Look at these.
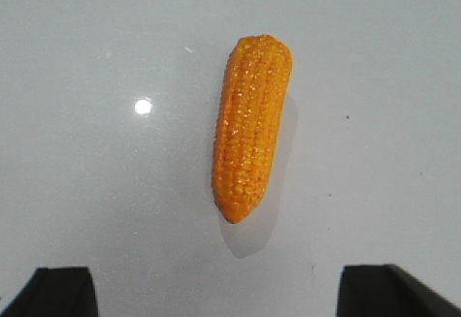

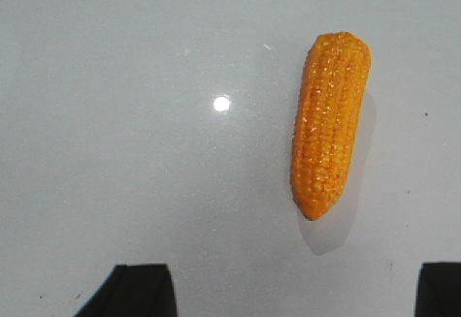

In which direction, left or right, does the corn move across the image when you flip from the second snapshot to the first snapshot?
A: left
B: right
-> A
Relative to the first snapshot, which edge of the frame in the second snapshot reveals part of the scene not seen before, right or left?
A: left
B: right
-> A
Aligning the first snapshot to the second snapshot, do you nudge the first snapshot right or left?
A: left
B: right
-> B
